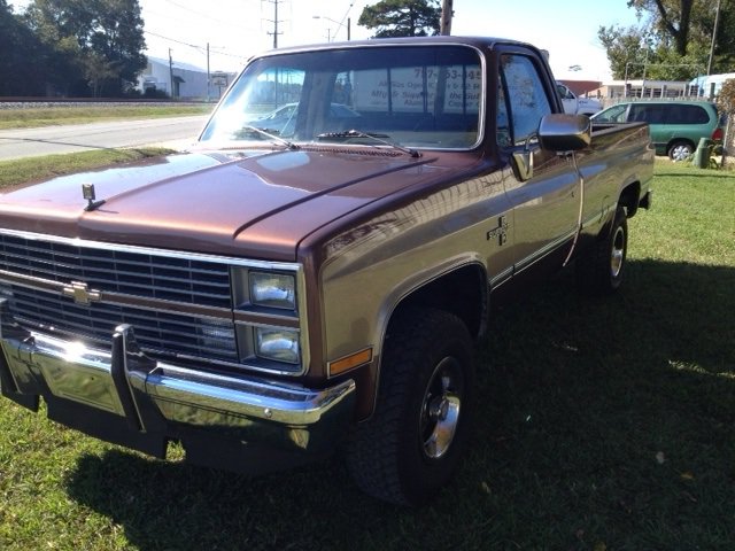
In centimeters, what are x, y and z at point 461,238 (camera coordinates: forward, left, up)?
(294, -40, 16)

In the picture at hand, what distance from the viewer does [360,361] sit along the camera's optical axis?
2.37 metres

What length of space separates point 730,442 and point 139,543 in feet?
9.19

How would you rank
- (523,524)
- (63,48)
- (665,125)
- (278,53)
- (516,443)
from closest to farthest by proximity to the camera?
(523,524) → (516,443) → (278,53) → (665,125) → (63,48)

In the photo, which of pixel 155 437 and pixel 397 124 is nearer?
pixel 155 437

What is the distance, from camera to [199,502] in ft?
9.67

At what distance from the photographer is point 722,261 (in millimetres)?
6855

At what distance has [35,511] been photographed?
290 cm

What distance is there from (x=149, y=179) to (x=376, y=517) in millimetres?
1697

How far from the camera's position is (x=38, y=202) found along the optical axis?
8.96 feet

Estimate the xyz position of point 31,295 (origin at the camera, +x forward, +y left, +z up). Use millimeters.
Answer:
(2768, 1341, -80)

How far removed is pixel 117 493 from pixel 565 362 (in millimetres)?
2772

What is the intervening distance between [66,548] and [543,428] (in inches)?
89.3

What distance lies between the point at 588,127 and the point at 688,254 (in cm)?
438

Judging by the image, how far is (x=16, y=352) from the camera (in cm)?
265

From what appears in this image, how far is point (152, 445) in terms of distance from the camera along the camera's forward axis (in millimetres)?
2541

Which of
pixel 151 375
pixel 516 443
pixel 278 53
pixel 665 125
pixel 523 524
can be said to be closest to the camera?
pixel 151 375

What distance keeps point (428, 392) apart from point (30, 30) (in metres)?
64.9

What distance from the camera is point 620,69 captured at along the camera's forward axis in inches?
2157

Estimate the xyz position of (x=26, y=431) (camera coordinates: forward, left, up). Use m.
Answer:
(3.54, 1.74, -0.80)

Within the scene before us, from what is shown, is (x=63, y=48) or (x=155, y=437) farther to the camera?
(x=63, y=48)

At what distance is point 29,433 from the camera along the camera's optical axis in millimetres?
3531

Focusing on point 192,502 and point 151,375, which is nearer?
point 151,375
